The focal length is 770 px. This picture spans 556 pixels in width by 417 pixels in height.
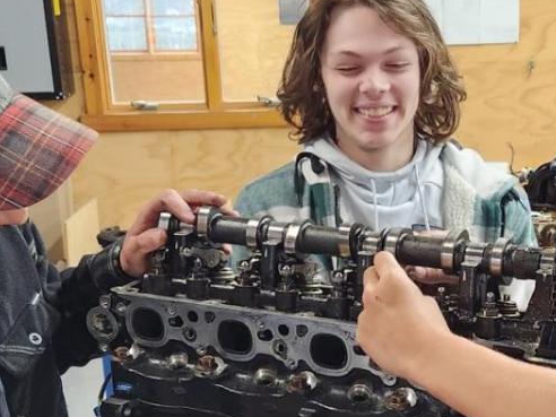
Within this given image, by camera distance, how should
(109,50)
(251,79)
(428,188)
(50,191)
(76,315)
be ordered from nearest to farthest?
(50,191)
(76,315)
(428,188)
(109,50)
(251,79)

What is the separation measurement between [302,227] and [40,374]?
2.11ft

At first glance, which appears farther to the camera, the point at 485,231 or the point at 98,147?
the point at 98,147

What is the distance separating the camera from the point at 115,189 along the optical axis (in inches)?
220

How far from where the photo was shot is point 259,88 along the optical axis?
7.77m

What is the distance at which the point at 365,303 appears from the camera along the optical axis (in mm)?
1066

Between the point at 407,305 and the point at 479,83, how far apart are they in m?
4.72

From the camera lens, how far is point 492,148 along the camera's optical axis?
5558 millimetres

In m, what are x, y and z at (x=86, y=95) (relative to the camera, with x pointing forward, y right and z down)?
(5.41, -1.32, -0.78)

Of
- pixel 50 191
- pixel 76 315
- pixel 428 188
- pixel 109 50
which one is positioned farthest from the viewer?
pixel 109 50

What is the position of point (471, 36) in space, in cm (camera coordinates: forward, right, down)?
(536, 134, -119)

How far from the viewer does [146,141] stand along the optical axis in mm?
5501

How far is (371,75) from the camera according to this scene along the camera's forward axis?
181 centimetres

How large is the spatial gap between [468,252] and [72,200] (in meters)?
4.69

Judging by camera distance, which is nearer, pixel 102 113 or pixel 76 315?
pixel 76 315

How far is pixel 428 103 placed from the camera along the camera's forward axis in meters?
1.99

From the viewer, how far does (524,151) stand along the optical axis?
5.55m

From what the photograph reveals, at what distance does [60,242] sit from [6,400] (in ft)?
10.4

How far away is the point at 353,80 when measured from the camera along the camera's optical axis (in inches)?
71.6

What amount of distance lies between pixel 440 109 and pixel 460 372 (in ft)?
3.90

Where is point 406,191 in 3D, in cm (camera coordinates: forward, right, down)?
(194, 32, -4)

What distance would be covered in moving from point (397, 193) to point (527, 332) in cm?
93
